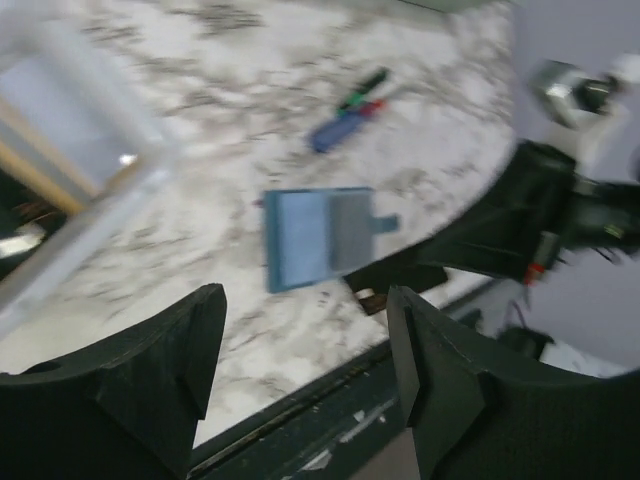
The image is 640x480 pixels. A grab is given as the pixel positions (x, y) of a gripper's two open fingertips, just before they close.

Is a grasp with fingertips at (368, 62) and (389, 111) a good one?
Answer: No

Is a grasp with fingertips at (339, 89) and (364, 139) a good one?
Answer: Yes

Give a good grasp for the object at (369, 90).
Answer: [[339, 99], [357, 137]]

